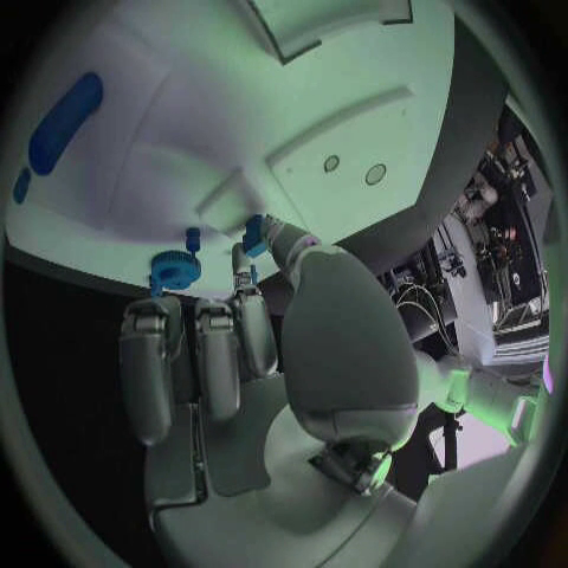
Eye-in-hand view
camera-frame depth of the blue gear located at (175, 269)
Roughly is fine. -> 16 cm
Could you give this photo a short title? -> Robot Hand at Work
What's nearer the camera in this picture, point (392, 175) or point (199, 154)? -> Point (199, 154)
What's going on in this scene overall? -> A grey robotic hand is reaching toward a pale surface with several blue parts on or near it. The view is round and distorted, as if through a fisheye lens. Off to the right is a cluttered background with cables and equipment.
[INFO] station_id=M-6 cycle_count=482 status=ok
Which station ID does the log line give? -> M-6
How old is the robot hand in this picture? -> The photo can't show that.
